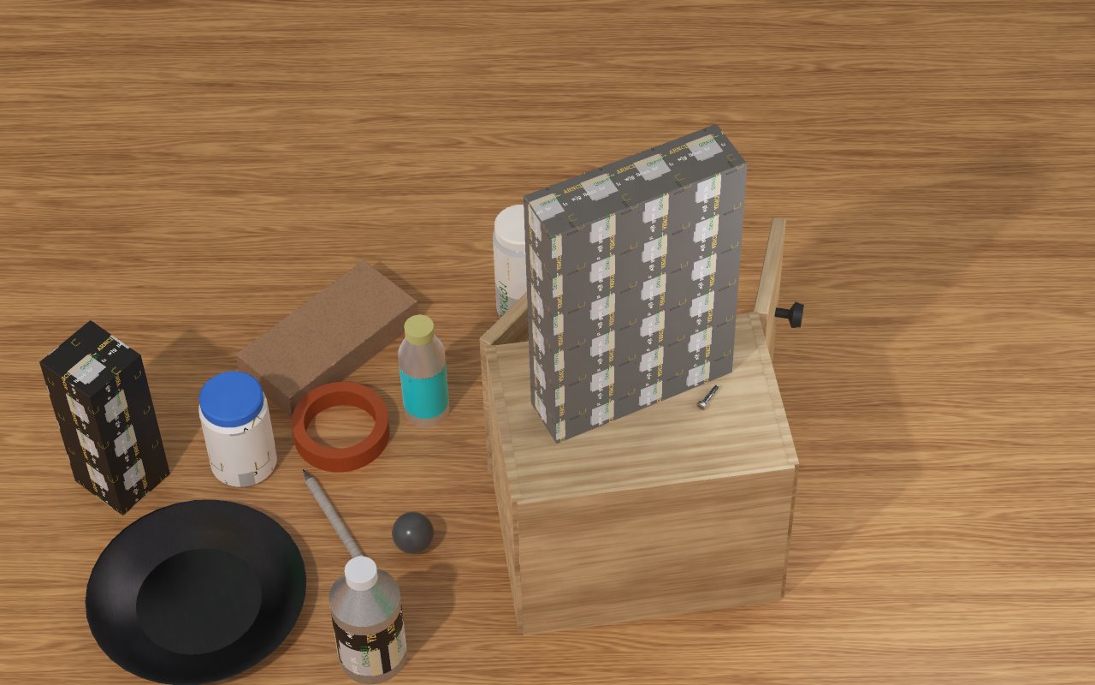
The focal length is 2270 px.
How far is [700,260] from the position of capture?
79.32 inches

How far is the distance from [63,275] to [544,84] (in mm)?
617

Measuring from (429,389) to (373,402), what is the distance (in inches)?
2.96

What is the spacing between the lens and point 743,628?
2.25 m

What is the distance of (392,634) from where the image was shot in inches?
85.25

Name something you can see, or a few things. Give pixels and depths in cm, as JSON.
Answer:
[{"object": "bolt", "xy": [707, 397], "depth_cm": 214.0}, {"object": "bottle", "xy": [368, 622], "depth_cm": 213.4}]

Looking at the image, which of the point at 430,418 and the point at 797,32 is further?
the point at 797,32

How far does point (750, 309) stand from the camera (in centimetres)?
250.9

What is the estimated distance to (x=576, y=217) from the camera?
1.91 meters

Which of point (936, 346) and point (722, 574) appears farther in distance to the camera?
point (936, 346)

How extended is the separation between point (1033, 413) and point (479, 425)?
0.59 meters

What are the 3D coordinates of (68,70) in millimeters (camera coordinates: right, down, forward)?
(-584, -331, 2769)

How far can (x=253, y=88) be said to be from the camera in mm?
2744

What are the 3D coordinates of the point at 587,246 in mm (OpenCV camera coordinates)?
(34, -81, 1925)

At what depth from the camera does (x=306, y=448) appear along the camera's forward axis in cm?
236.9

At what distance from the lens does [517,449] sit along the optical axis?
211.4cm

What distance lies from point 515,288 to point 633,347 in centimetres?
40.1
